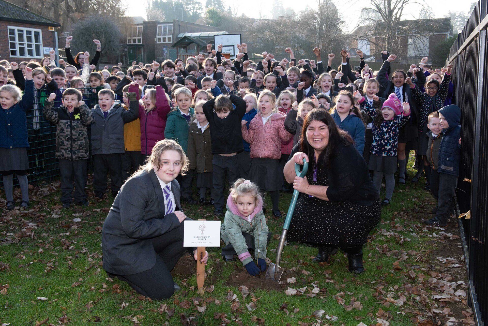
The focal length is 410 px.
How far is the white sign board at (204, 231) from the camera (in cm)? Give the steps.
Edge pixels: (183, 233), (220, 233)
True span: about 36.5 cm
Span in the image = 220 - 183 = 37 px
Depth = focal length * true span / span in the image = 410 * 36.5 / 37 = 404.5 cm
